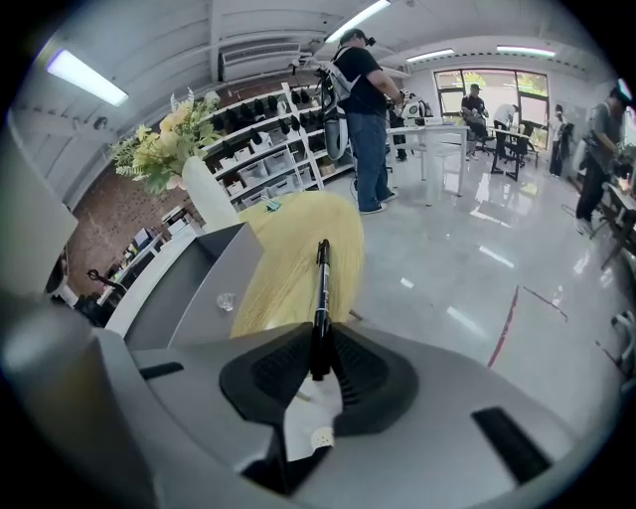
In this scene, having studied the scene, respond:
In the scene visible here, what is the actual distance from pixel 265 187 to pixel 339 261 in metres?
2.47

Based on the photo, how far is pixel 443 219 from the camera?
115.4 cm

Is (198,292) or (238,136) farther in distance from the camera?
(238,136)

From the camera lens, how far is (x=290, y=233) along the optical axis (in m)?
0.26

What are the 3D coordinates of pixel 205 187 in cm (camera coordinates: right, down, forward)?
(-23.7, -12.6, 24.2)

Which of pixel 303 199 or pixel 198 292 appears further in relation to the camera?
pixel 303 199

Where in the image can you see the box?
(194,288)

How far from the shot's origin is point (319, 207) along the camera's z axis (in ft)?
1.01

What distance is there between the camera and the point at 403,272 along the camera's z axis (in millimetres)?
923

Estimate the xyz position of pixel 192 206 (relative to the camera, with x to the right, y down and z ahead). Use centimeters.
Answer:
(-239.1, -79.6, 215.9)

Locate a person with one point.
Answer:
(363,109)

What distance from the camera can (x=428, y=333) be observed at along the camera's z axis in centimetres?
60.8

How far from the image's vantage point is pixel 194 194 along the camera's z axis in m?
0.24

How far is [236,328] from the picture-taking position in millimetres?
133

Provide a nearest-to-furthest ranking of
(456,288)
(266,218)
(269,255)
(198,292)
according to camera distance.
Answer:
(198,292) → (269,255) → (266,218) → (456,288)

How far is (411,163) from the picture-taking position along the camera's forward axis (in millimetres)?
2535

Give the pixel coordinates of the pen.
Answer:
(320, 288)

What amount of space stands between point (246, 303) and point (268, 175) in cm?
251.3

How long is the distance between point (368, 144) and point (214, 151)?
2362 millimetres

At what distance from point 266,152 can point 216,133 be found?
840mm
